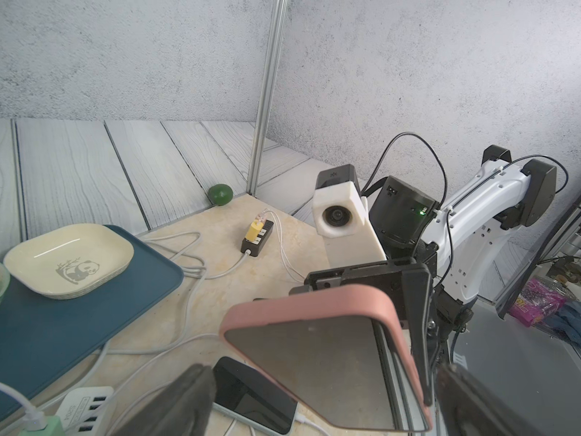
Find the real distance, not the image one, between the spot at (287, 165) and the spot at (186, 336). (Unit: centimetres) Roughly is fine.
roughly 65 cm
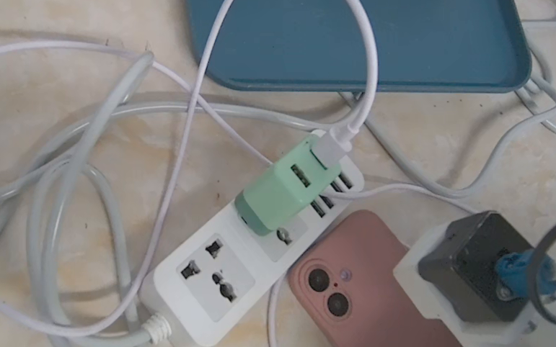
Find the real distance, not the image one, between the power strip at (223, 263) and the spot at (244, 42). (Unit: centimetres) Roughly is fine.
roughly 16 cm
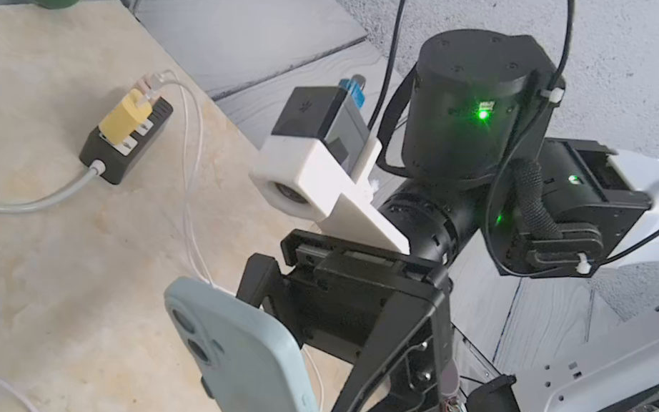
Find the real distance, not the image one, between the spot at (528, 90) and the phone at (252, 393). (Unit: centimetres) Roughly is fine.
roughly 19 cm
